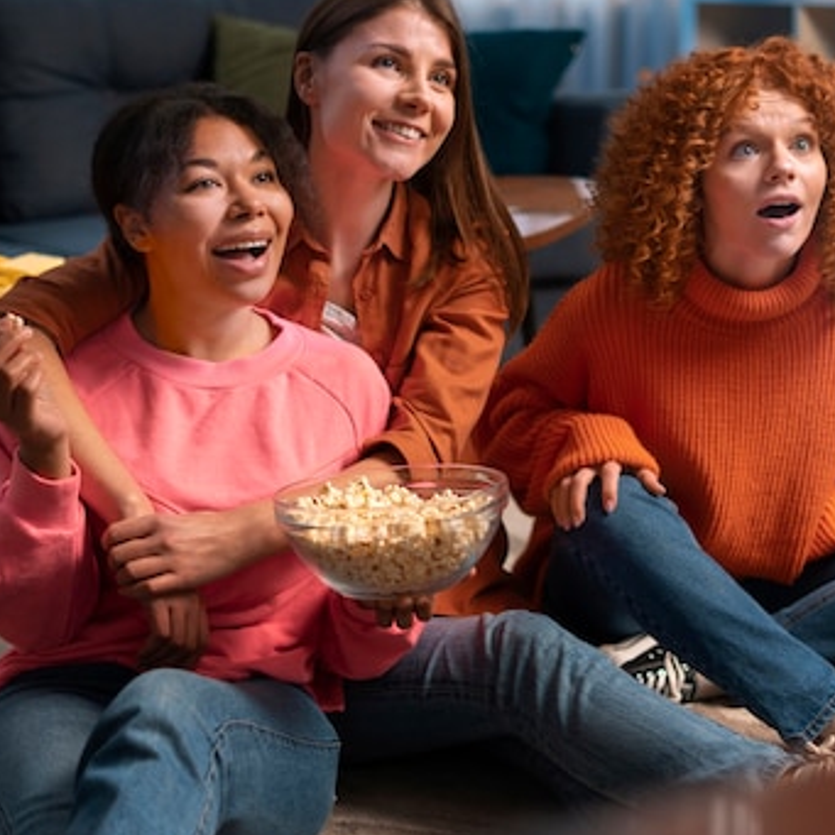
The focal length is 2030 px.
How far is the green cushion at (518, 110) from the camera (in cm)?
387.1
